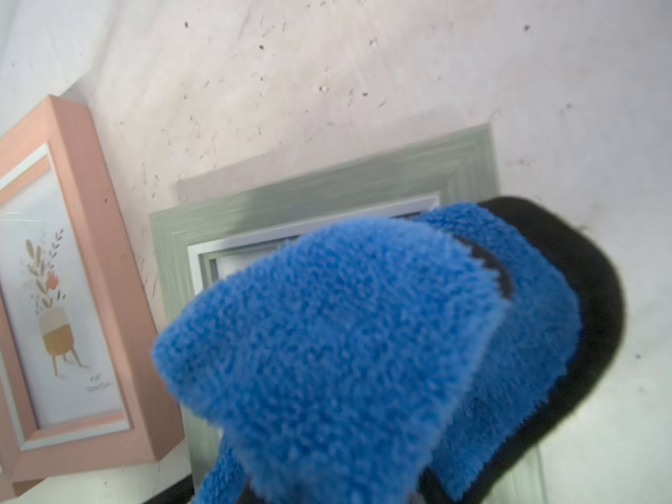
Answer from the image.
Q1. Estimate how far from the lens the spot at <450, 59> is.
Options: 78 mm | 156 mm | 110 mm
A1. 110 mm

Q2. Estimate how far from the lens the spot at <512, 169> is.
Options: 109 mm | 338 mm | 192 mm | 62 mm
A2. 109 mm

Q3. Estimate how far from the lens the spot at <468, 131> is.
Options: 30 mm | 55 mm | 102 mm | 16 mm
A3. 102 mm

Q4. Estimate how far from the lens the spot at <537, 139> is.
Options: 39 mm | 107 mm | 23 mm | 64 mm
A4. 107 mm

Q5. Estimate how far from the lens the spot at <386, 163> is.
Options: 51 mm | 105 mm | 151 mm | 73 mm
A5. 105 mm

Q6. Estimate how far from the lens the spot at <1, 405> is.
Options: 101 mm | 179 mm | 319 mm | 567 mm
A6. 179 mm

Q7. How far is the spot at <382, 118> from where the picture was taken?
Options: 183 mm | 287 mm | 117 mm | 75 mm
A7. 117 mm

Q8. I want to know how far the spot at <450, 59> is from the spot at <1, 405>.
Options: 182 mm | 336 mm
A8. 336 mm

